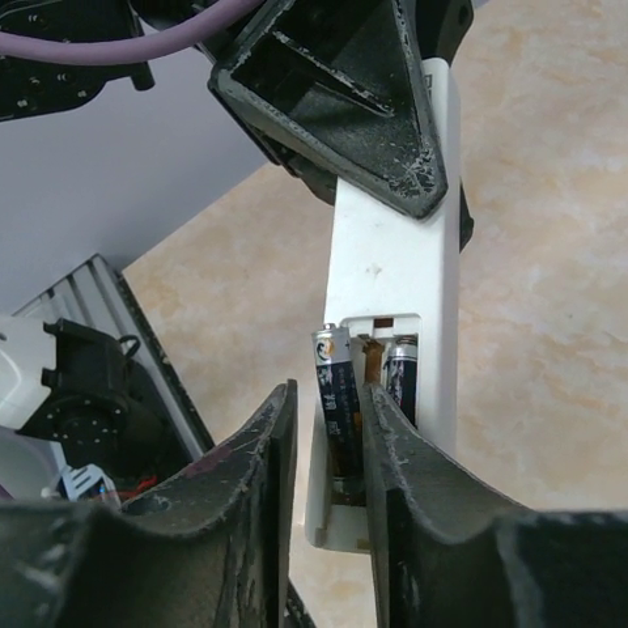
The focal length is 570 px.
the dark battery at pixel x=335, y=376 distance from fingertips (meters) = 0.006
